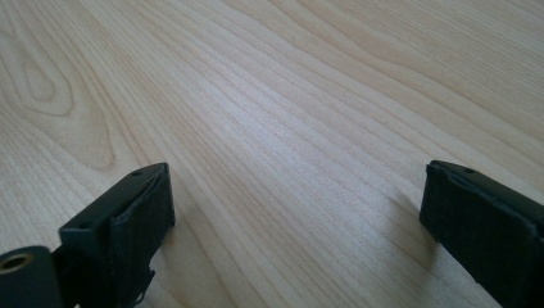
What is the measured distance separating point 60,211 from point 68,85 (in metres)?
0.061

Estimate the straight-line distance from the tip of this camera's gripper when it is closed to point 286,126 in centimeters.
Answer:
1.9

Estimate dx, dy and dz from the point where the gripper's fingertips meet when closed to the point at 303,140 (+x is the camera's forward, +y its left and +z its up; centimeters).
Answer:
(0.1, -0.4, 1.2)

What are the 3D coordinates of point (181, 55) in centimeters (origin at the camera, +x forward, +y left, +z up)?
(13.6, 4.4, 4.8)

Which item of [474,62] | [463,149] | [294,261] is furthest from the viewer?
[474,62]

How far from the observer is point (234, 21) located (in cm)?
14.8

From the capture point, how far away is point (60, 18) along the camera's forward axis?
14.9 centimetres

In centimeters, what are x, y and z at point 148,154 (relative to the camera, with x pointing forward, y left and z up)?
(11.0, 4.9, 0.0)

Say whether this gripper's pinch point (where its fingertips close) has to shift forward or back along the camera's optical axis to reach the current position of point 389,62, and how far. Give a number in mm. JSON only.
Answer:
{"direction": "forward", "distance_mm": 23}

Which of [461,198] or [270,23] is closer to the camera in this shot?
[461,198]

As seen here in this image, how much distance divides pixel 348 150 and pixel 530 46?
0.385 feet

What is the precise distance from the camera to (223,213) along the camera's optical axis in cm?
10.0

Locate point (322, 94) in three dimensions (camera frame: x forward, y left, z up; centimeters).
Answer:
(12.5, -2.3, 2.7)

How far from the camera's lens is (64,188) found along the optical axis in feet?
0.339

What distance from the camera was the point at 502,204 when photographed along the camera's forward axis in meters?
0.060

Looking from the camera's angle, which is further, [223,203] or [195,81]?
[195,81]

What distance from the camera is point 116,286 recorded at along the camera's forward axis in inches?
2.18

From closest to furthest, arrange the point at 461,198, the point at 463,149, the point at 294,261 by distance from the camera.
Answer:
the point at 461,198, the point at 294,261, the point at 463,149

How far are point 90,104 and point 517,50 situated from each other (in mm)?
206

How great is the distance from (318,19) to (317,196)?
9.9 cm

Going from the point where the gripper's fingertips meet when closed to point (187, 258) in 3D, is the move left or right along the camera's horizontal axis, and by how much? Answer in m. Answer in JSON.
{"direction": "left", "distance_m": 0.037}

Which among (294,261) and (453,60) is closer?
(294,261)

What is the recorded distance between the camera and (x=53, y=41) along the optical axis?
0.141m

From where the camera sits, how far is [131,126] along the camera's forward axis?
0.116m

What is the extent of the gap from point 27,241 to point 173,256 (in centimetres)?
5.0

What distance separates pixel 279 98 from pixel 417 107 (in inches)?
2.41

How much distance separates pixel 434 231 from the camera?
0.085 meters
